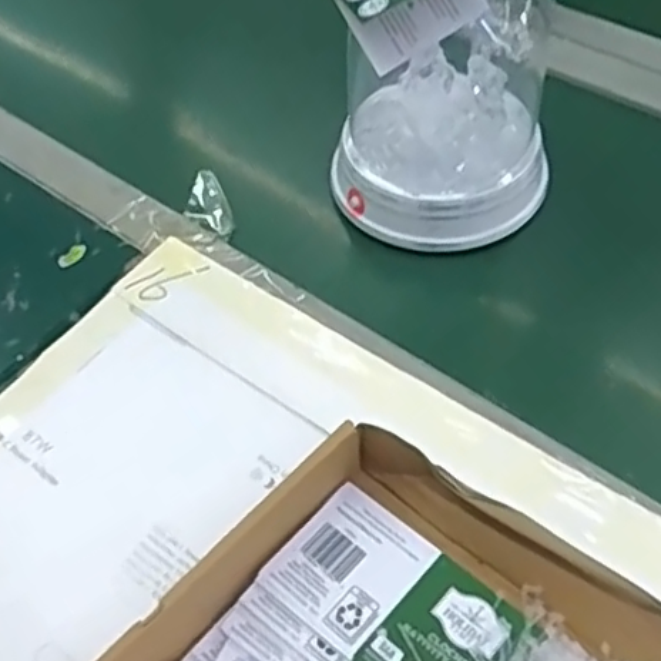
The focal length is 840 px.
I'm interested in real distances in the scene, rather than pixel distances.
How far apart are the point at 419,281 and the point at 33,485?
0.316 meters

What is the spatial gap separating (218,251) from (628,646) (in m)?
0.355

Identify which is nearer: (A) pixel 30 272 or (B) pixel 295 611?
(B) pixel 295 611

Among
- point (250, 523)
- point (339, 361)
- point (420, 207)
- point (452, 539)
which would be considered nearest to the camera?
point (250, 523)

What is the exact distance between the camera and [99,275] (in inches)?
23.13

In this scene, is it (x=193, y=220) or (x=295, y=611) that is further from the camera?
(x=193, y=220)

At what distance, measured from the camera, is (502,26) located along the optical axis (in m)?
0.526

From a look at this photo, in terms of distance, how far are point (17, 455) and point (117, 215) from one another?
8.07 inches

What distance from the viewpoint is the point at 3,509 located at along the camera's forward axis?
480 mm

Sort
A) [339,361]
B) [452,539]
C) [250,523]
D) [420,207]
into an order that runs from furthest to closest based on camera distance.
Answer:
[420,207], [339,361], [452,539], [250,523]

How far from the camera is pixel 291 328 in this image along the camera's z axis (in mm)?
530

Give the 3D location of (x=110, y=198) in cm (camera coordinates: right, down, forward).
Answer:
(-16.7, -10.0, 63.1)

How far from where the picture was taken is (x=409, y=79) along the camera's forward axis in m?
0.616

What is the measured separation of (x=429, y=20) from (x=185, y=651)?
14.40 inches

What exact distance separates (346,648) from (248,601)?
0.183 feet

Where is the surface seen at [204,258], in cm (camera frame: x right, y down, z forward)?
(-8.8, -5.0, 58.3)

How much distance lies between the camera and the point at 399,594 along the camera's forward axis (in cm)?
41.4

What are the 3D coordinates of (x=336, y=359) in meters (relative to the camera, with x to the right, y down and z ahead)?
(0.004, 0.018, 0.513)

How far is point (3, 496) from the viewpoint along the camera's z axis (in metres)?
0.485

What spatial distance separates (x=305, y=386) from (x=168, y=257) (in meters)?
0.155

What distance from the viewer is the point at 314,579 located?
0.422 m

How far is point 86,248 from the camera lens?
0.606m
